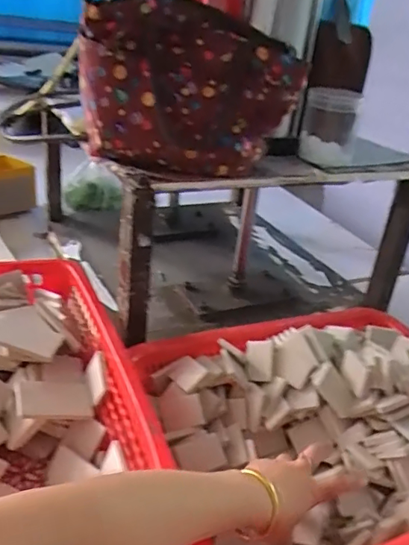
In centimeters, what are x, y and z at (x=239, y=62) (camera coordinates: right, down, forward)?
(4.3, -25.4, 60.8)

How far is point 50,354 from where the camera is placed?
675 mm

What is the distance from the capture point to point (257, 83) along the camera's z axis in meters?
0.606

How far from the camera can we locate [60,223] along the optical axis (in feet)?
3.805

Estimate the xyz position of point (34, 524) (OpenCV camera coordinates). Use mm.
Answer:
(-98, 146, 297)

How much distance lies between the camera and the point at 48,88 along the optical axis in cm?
95.3

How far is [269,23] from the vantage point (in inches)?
25.88

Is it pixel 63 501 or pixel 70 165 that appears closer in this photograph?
pixel 63 501

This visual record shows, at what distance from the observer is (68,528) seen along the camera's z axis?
1.004ft

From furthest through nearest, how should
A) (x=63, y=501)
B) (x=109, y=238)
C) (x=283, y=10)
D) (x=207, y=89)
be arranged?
(x=109, y=238) > (x=283, y=10) > (x=207, y=89) > (x=63, y=501)

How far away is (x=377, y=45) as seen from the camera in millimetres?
1141

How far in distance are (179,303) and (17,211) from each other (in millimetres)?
580

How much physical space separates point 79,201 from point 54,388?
71.8 centimetres

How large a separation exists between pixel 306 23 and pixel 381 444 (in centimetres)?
55.0

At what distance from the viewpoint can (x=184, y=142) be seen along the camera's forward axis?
24.75 inches

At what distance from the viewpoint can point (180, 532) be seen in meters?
0.385

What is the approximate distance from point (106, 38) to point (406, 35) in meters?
0.845

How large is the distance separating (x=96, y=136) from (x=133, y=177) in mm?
105

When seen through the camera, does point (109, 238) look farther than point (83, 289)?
Yes

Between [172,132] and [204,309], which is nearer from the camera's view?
[172,132]

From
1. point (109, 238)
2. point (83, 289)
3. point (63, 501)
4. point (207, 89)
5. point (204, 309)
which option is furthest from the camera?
point (109, 238)

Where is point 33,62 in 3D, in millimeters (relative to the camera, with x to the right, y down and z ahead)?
(-773, -951, 2291)

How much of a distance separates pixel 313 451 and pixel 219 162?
360 millimetres
